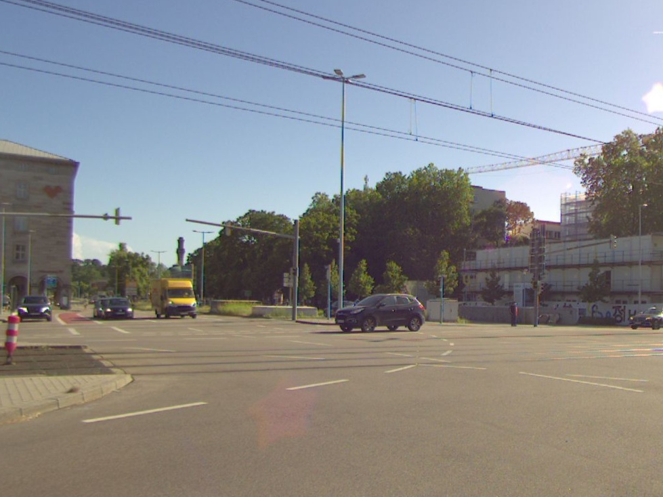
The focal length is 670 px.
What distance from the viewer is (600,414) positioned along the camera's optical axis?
7.30 meters

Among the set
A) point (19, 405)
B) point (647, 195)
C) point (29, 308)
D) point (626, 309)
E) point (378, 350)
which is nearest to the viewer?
point (19, 405)

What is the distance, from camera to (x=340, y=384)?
951 cm

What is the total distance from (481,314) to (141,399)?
58.3 m

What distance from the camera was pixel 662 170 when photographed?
2734 inches

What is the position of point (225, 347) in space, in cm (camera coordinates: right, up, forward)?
(-239, -221, 1590)

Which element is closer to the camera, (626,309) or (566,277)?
(626,309)

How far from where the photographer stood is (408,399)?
826 cm

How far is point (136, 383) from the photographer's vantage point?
378 inches

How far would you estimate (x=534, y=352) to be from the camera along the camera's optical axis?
599 inches

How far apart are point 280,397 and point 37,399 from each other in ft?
8.43

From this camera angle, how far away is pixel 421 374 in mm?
10890

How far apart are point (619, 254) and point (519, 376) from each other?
5961 cm

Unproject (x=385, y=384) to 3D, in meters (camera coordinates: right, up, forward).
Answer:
(0.78, -1.89, 9.62)

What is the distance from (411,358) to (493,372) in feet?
9.07

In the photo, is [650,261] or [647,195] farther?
[647,195]

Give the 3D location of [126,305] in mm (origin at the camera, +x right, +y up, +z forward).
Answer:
(-13459, -3715, 47335)

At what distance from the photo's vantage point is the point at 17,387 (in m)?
8.33

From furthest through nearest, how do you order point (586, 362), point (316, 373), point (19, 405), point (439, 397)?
1. point (586, 362)
2. point (316, 373)
3. point (439, 397)
4. point (19, 405)

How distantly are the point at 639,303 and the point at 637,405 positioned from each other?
188 feet

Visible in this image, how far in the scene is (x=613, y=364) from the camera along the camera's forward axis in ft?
41.9

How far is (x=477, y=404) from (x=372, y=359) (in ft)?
17.9

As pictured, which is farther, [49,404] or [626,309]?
[626,309]
